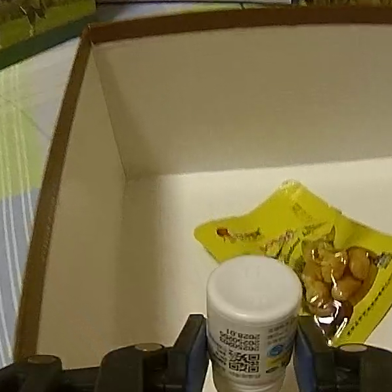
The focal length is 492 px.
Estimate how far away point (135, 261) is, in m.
0.273
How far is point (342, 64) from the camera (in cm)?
26.5
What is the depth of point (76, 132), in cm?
19.9
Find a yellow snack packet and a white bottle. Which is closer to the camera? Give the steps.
Yellow snack packet: at (319, 264), depth ≈ 25.6 cm
White bottle: at (252, 325), depth ≈ 12.4 cm
Depths: 12.4 < 25.6
Closer to the camera: white bottle
